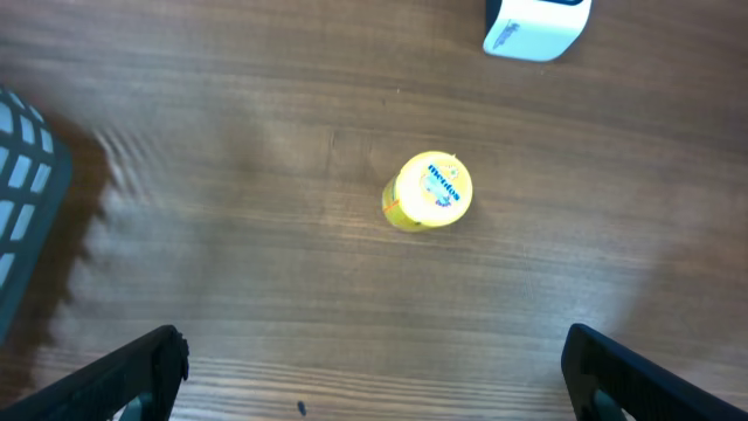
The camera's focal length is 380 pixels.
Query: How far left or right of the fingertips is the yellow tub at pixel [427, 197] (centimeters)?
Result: 3.9 cm to the right
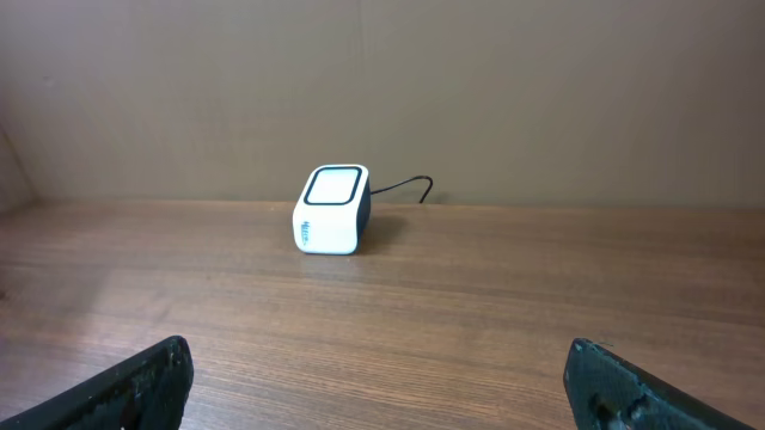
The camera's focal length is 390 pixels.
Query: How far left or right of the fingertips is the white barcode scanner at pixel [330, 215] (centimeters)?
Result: 6.5 cm to the left
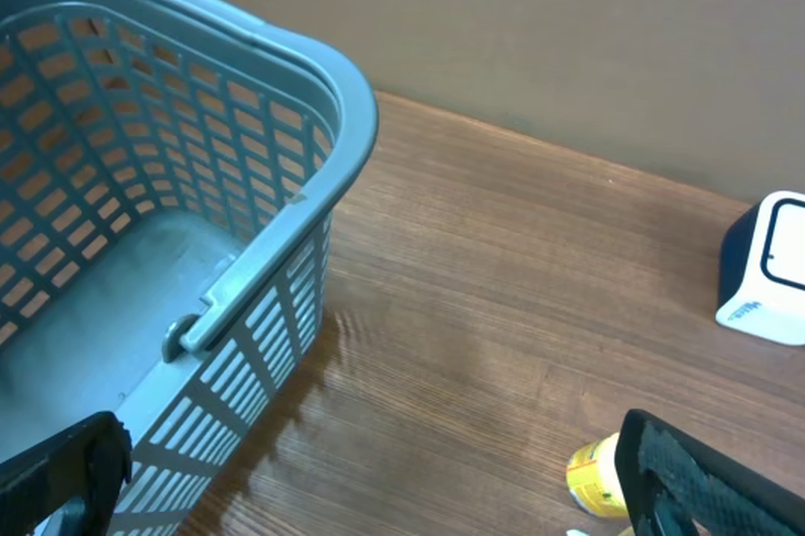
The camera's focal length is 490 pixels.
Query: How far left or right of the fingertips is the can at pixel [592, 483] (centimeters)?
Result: 16.9 cm to the right
